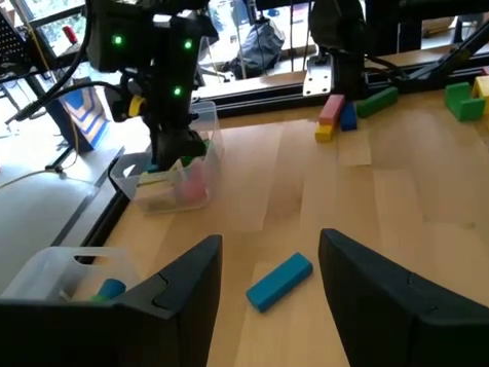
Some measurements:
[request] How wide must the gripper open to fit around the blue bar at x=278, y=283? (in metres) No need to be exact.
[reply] 0.03 m.
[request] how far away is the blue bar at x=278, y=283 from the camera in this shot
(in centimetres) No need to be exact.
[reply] 35 cm.
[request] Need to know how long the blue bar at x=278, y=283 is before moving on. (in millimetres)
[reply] 76 mm.
